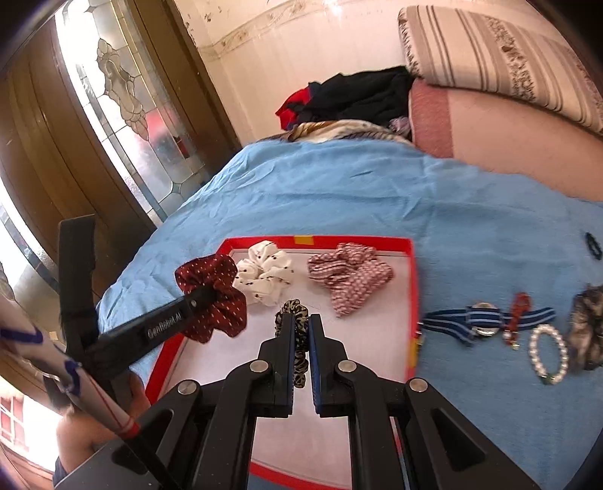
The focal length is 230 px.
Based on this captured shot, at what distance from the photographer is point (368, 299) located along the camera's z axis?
0.235m

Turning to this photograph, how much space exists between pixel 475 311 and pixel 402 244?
0.117 metres

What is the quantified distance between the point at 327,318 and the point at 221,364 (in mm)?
129

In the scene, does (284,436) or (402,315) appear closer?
(284,436)

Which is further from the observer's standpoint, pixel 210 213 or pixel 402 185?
pixel 210 213

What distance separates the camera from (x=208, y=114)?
88.1cm

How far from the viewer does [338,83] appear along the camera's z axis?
0.558 m

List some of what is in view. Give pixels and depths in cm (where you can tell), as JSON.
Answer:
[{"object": "blue bedspread", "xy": [377, 196], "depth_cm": 35.9}, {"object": "pearl bracelet", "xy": [548, 354]}, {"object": "red checked scrunchie", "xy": [350, 277], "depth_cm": 22.5}, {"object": "white dotted scrunchie", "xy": [263, 277], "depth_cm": 26.0}, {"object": "black hair tie", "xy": [593, 245]}, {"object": "grey scrunchie", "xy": [588, 323]}]

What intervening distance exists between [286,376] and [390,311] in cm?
17.8

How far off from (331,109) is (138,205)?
0.790 metres

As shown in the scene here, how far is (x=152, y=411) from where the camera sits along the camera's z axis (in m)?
0.046

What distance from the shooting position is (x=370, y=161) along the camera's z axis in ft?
1.454

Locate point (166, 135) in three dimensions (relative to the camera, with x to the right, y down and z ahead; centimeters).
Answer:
(-55.9, -53.1, 76.6)

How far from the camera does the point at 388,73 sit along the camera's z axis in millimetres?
482

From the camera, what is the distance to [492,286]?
19.4 cm

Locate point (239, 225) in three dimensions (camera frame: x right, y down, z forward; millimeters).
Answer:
(-107, -64, 419)

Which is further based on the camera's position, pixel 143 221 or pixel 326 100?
pixel 143 221

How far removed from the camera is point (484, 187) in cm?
30.4
